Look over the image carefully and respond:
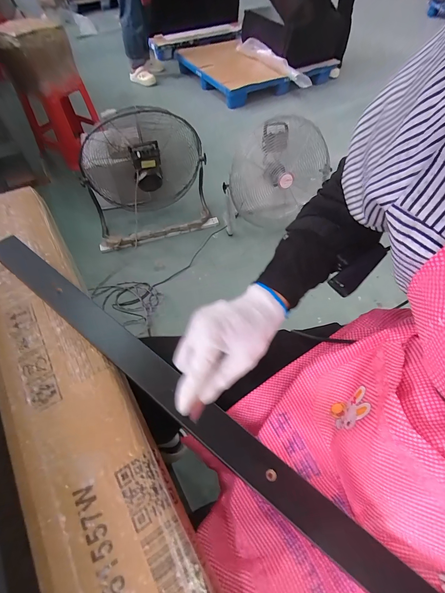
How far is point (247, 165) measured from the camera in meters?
1.296

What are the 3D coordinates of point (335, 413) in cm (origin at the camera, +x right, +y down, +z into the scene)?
(14.0, 14.6, 34.5)

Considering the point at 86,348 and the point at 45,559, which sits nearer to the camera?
the point at 45,559

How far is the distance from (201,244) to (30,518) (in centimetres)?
135.5

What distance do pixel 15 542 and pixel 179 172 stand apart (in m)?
1.616

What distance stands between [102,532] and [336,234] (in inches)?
14.63

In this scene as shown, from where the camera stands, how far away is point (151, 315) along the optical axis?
119.0 cm

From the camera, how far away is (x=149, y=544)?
0.230 meters

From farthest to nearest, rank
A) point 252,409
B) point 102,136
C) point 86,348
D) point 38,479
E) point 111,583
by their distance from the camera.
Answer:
point 102,136 > point 252,409 > point 86,348 > point 38,479 > point 111,583

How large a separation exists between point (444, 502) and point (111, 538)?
0.900 ft

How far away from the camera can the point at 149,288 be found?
1.304m

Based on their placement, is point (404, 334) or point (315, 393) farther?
point (315, 393)

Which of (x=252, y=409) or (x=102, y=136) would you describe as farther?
(x=102, y=136)

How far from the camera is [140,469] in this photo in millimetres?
259

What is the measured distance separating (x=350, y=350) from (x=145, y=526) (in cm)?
27.4

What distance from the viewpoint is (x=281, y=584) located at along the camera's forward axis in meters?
0.266

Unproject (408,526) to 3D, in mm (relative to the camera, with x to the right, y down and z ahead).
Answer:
(164, 203, 245)

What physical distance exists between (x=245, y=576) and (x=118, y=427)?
194 mm

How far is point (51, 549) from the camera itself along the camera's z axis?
0.753ft

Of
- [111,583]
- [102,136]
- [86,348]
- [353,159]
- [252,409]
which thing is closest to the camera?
[111,583]

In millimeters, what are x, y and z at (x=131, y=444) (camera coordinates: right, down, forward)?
(-88, 143, 269)

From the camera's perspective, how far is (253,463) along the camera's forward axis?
267 mm

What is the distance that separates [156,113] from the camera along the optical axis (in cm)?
110.3
